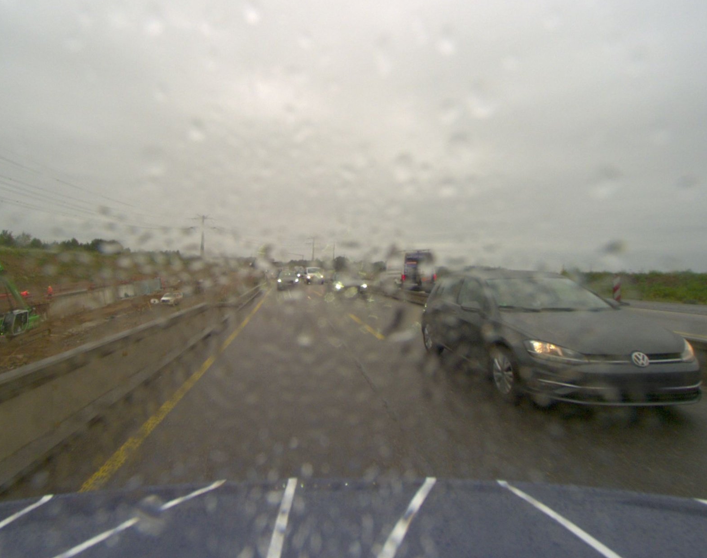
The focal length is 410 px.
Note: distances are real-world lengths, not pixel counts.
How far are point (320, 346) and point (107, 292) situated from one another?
68.2 meters

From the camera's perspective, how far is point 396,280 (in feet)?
80.3

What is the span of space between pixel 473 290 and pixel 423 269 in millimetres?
15193

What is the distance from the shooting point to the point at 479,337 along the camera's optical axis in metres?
5.46

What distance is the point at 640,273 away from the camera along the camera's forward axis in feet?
97.3

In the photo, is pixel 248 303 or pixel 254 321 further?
pixel 248 303

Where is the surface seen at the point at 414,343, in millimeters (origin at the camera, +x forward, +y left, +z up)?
(8138, -1114, -1235)

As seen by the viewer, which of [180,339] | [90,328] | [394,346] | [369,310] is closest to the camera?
[180,339]

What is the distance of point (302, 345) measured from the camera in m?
8.99

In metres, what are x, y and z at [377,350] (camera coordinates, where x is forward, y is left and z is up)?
(8.49, -0.41, -1.44)

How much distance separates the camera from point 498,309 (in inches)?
277

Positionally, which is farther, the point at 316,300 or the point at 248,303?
the point at 316,300

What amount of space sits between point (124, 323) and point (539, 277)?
40.5 metres

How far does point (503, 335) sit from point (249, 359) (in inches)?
180

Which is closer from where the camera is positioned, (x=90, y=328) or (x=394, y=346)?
(x=394, y=346)

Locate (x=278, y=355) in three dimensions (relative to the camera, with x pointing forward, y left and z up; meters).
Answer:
(7.89, 1.52, -1.51)

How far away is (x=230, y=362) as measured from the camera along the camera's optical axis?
7.41 m

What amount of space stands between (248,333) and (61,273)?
63588mm

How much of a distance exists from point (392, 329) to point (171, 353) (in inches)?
243

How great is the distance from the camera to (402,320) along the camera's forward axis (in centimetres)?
1275

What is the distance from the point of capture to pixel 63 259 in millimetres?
63326

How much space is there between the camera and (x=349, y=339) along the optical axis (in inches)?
381

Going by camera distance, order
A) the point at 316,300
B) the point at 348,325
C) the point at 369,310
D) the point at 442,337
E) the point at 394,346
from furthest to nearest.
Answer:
the point at 316,300, the point at 369,310, the point at 348,325, the point at 394,346, the point at 442,337
